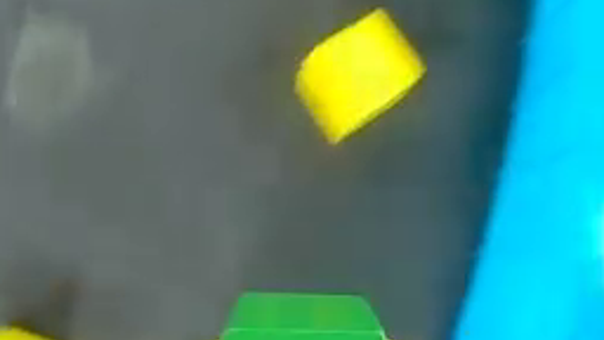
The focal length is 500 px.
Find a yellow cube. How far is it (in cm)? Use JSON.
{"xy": [364, 67], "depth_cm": 17.2}
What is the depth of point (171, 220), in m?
0.19
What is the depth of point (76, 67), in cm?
19.1
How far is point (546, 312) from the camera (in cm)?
12.9
